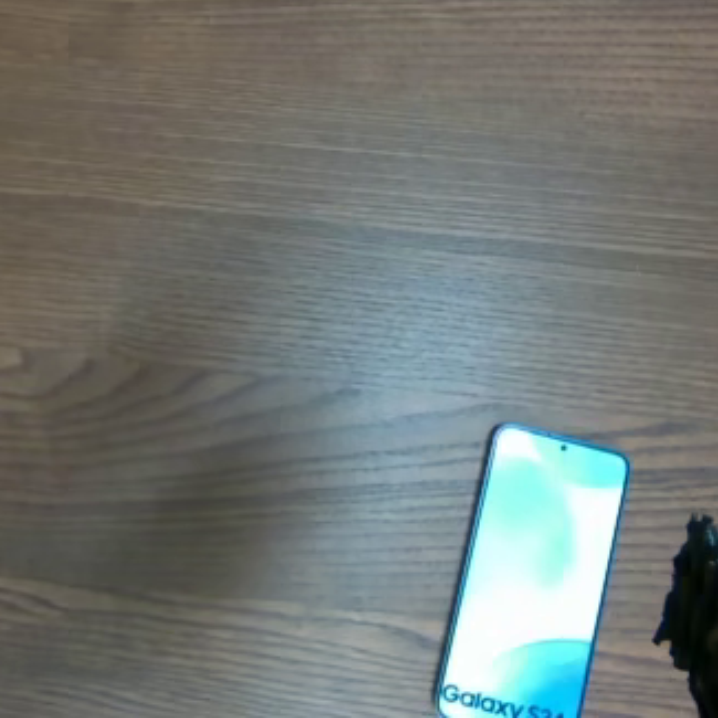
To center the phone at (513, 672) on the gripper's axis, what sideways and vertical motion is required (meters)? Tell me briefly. The move is 0.121 m to the right and 0.258 m down.
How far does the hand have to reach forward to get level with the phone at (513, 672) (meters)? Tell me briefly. Around 0.185 m forward.
